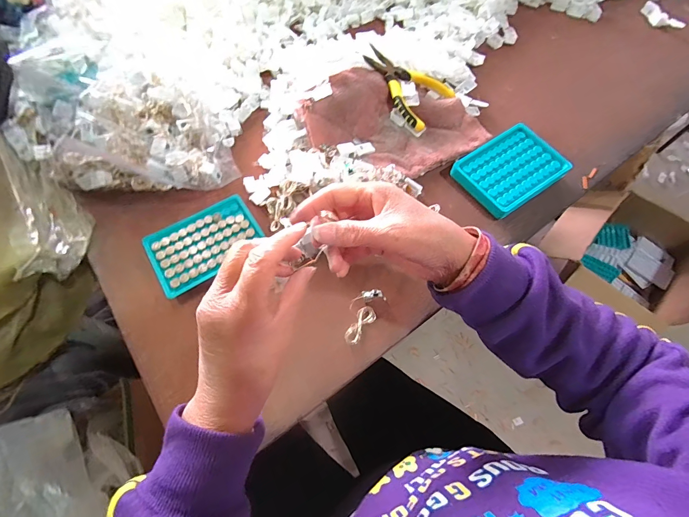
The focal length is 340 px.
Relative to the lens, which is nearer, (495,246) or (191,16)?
(495,246)

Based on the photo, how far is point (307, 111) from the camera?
46.5 cm

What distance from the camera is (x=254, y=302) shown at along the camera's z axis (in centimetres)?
20.4

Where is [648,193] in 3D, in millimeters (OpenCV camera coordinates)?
(1265, -271, 1394)

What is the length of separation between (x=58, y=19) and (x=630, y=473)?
94.5 cm

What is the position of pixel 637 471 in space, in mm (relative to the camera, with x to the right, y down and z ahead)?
(184, 134, 211)

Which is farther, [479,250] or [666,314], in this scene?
[666,314]

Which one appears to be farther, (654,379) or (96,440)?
(96,440)

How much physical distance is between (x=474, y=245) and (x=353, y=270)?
17.7 centimetres

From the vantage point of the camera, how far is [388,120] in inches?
19.94

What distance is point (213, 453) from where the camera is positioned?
0.211 m

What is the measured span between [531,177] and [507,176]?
0.104 feet

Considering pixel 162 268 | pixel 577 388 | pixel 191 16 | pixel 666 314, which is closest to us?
pixel 577 388

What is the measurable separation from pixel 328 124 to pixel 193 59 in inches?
10.66

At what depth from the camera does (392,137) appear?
0.496 m

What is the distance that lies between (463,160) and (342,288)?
246mm

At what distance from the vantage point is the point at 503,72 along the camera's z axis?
0.585m

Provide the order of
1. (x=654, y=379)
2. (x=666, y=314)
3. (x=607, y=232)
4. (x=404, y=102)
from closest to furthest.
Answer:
(x=654, y=379)
(x=404, y=102)
(x=666, y=314)
(x=607, y=232)

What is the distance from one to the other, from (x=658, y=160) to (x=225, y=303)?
1.828m

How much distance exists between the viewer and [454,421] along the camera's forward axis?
0.529 m

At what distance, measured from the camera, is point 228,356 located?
0.209m

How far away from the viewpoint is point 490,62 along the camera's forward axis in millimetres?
586

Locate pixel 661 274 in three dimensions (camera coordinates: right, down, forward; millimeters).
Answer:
(1042, 52, 1103)
